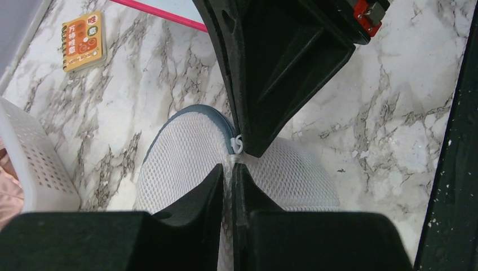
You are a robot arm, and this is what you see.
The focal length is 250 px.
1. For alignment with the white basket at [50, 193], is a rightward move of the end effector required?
no
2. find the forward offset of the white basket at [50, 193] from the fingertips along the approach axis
About 60 mm along the axis.
